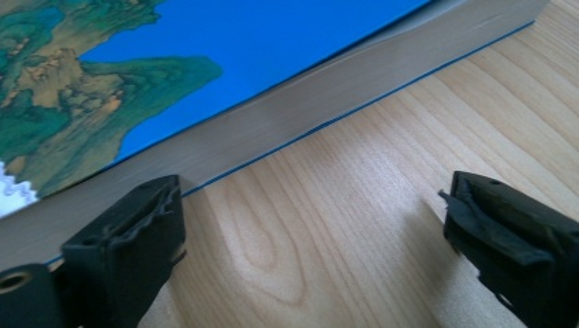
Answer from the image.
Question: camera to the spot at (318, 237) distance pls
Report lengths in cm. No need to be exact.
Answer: About 10 centimetres from the camera.

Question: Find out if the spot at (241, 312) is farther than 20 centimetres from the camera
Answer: no

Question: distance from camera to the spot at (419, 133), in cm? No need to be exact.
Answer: Depth: 12 centimetres.

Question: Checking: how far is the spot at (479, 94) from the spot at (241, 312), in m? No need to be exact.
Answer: Roughly 0.12 metres.

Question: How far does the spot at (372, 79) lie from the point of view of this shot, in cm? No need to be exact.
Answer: Roughly 11 centimetres.

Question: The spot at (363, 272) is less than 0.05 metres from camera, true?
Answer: no

